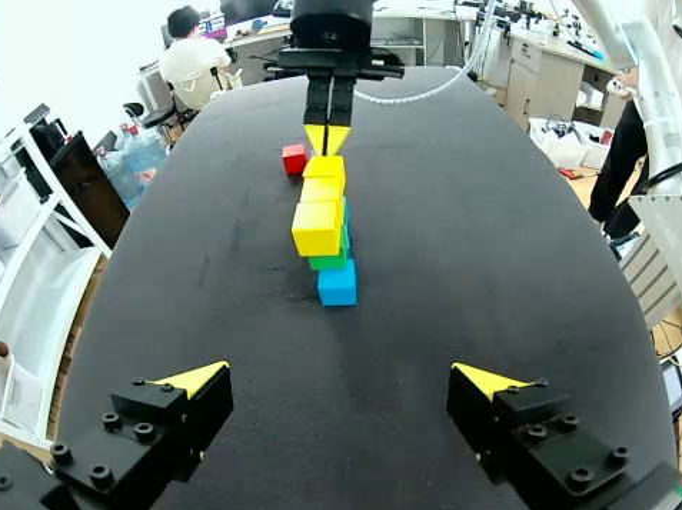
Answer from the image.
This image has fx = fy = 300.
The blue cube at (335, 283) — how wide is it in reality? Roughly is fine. 3 cm.
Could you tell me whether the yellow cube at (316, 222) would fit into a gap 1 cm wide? No.
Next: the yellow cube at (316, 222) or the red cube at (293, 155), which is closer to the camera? The yellow cube.
